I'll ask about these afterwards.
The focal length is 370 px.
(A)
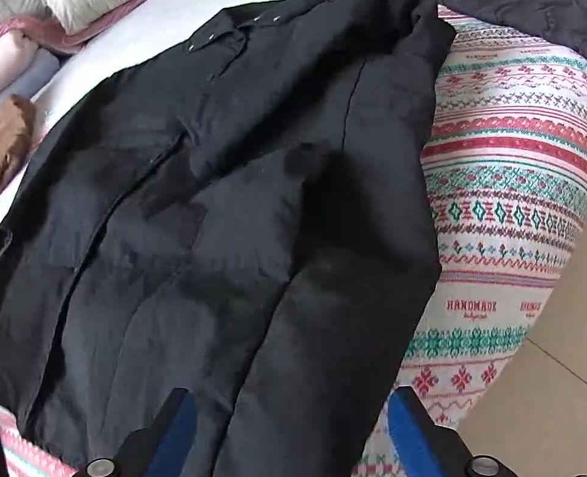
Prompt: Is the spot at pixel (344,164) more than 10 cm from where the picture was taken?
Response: yep

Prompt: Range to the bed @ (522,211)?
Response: 24.8 cm

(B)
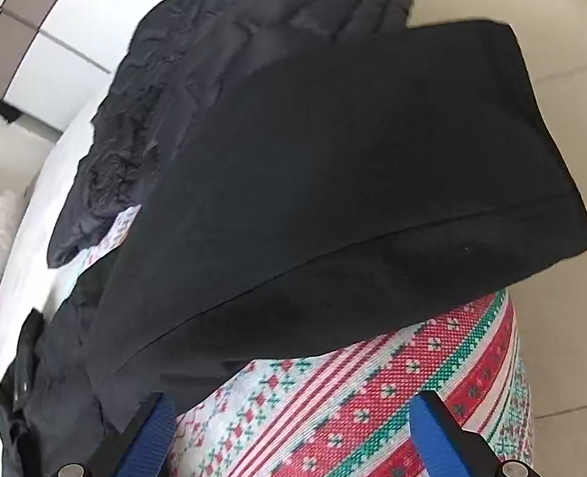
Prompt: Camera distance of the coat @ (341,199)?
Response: 15.6 cm

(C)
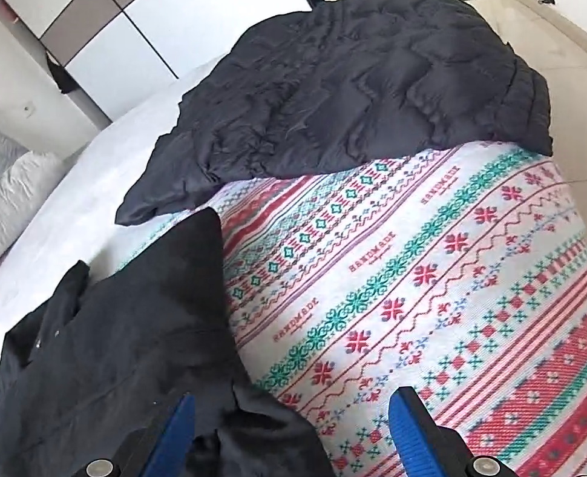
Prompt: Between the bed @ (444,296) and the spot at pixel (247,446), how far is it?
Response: 14.3 cm

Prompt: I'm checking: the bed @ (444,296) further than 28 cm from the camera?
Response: nope

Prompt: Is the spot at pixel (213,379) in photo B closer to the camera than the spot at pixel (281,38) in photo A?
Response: yep

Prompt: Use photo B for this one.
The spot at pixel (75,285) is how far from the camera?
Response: 33.6 cm

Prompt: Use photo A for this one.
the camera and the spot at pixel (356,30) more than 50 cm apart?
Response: nope

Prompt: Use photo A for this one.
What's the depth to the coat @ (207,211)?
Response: 30.9 cm

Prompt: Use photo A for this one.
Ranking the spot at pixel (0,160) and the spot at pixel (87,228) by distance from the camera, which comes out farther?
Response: the spot at pixel (0,160)

